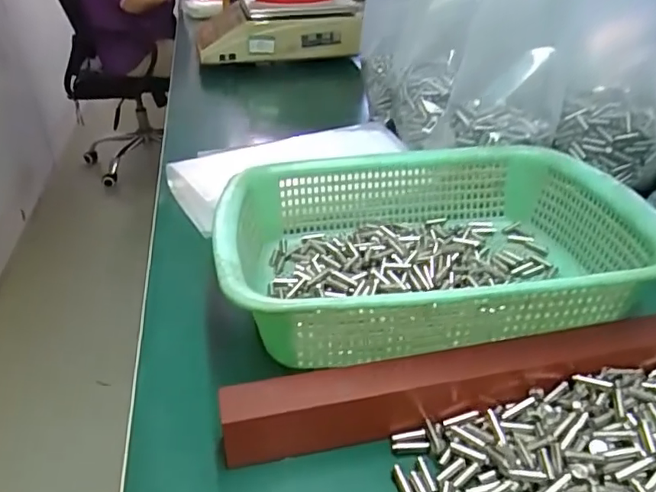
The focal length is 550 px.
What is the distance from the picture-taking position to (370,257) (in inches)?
16.99

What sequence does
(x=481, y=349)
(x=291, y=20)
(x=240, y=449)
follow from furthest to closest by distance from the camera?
(x=291, y=20) → (x=481, y=349) → (x=240, y=449)

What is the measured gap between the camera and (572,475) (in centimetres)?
28.5

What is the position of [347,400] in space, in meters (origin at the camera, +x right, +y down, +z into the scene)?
(0.011, 0.084, 0.298)

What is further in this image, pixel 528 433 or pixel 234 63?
pixel 234 63

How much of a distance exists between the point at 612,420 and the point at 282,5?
36.13 inches

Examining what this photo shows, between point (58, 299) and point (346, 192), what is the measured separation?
166.6cm

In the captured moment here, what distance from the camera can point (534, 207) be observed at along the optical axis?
0.500 m

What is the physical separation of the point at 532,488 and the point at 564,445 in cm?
3.2

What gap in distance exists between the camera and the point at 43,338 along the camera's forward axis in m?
1.748

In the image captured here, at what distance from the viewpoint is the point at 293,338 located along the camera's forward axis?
1.129 ft

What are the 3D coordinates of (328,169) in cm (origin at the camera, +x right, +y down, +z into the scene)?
(0.1, -6.9, 49.7)

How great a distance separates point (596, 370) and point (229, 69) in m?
0.899

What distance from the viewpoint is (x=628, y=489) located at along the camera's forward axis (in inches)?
11.06

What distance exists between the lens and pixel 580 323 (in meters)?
0.350

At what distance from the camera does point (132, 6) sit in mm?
2080

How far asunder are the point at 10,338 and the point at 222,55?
124.9cm

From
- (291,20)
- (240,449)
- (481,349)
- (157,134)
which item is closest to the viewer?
(240,449)

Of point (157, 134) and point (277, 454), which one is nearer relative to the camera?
point (277, 454)

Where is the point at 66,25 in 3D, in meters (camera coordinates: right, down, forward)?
(-0.907, -0.763, 1.876)

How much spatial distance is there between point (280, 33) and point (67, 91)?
1.572 metres

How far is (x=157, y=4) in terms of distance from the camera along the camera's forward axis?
2082 mm
